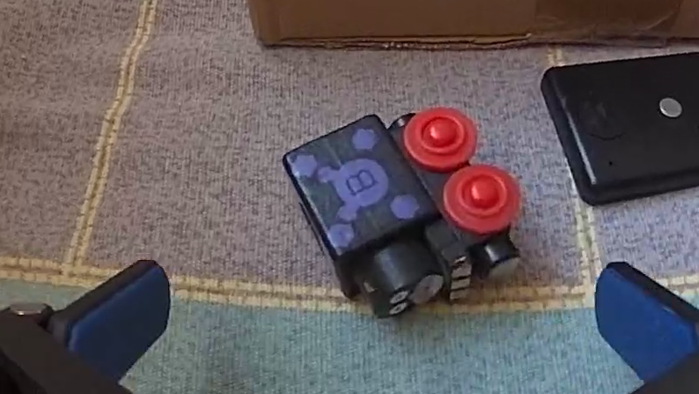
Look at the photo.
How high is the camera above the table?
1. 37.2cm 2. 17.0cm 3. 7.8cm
2.
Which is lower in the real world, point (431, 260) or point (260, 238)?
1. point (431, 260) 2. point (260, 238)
2.
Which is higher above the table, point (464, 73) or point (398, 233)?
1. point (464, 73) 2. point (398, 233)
2.
